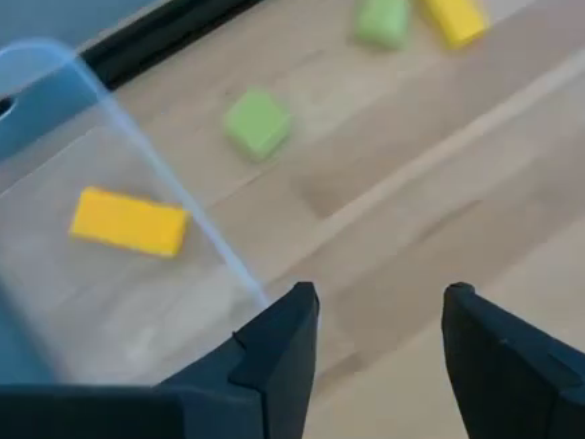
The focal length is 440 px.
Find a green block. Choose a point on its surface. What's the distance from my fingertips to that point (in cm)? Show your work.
Where the fingertips would meet: at (376, 308), depth: about 11.0 cm
Green block: at (258, 122), depth: about 25.4 cm
Ahead = object depth - fingertip depth = 25.4 - 11.0 = 14.4 cm
Right of the fingertips: about -5.6 cm
Down from the fingertips: about -8.3 cm
Distance = sqrt(ahead^2 + right^2 + down^2) = sqrt(14.4^2 + (-5.6)^2 + (-8.3)^2) = 17.5 cm
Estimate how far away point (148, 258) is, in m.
0.268
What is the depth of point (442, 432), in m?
0.272
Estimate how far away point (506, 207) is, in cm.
28.9
